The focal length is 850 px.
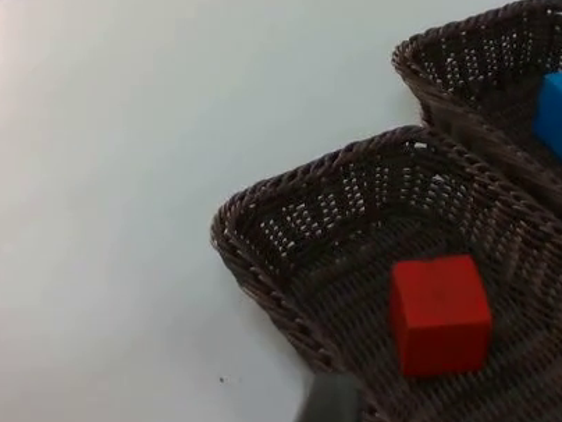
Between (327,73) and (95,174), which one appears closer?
(95,174)

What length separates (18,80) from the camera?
758 mm

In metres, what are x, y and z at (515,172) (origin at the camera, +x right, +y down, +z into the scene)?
(0.158, -0.026, 0.569)

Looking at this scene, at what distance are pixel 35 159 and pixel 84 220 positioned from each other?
0.285 feet

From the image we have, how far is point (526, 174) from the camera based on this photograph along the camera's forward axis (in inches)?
22.08

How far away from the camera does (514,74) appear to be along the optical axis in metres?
0.726

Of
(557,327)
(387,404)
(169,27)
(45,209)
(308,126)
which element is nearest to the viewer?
(387,404)

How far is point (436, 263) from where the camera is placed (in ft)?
1.644

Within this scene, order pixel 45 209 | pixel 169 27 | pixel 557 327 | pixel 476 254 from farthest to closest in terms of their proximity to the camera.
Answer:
pixel 169 27, pixel 45 209, pixel 476 254, pixel 557 327

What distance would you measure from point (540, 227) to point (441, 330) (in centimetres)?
10.9

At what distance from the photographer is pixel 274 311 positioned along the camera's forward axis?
0.479 meters

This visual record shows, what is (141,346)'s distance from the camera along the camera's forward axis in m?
0.538

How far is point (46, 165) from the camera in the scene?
0.671m

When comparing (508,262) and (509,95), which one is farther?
(509,95)

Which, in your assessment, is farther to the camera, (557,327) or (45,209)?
(45,209)

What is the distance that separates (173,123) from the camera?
2.332ft

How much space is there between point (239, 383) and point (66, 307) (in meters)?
0.131

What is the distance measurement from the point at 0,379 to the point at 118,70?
1.114 feet

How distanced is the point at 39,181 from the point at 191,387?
9.12 inches

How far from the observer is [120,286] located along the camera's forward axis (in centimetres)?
57.6

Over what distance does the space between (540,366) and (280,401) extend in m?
0.158

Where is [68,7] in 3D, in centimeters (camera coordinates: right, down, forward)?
(-21.1, -20.3, 85.3)

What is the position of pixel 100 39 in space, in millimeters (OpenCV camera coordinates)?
(-170, -162, 809)
